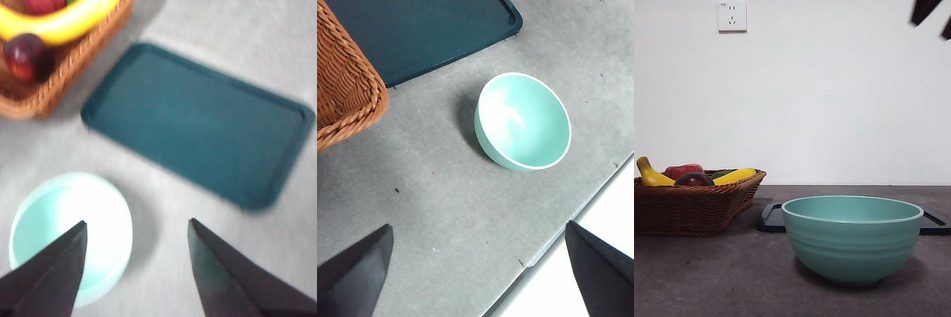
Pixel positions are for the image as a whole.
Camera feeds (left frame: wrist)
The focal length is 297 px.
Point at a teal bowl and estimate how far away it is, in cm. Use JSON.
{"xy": [96, 228], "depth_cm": 34.3}
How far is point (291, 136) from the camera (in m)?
0.361
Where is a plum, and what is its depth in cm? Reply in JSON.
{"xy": [26, 57], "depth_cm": 37.4}
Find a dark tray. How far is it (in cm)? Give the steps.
Location: (197, 122)
Edges: (109, 72), (292, 166)
Apparent size = √((292 − 109)² + (166 − 72)²) = 206 px
True size ≈ 26.5 cm
Distance = focal length × true size ÷ apparent size = 297 × 26.5 ÷ 206 = 38.2 cm
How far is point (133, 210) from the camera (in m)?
0.347
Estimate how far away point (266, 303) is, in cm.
6.8
